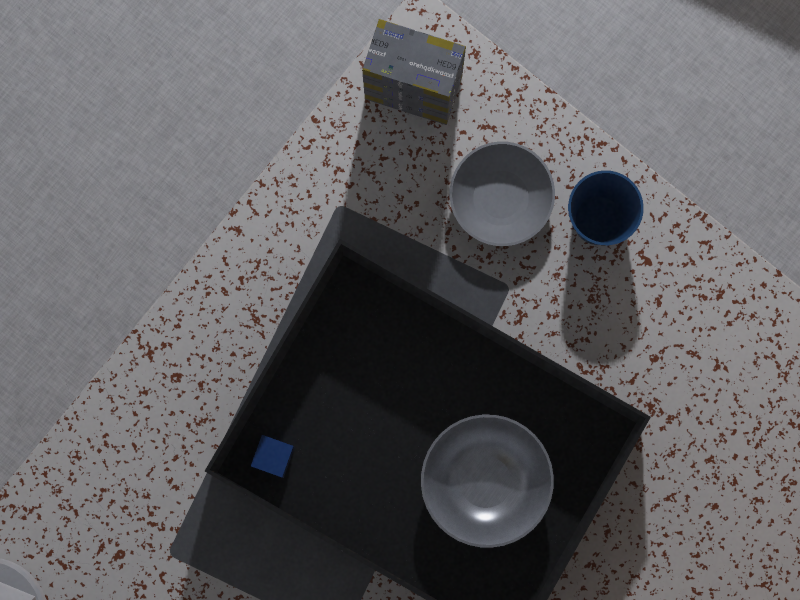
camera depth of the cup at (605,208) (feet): 9.8
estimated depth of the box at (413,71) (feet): 9.2
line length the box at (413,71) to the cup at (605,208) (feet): 1.0
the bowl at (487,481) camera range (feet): 9.7
